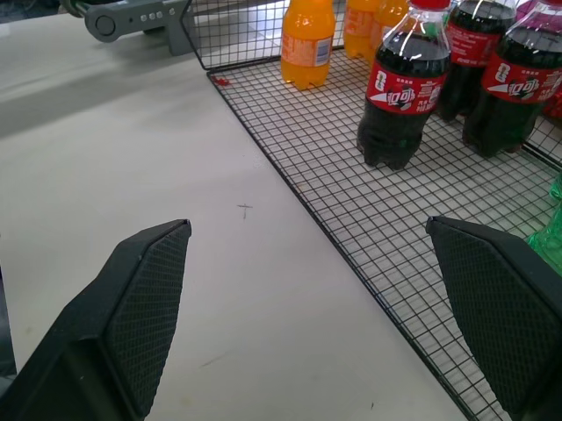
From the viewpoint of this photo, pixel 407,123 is 29.9 cm away.
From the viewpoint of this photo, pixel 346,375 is 21.0 cm away.
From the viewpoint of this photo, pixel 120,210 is 29.2 cm away.
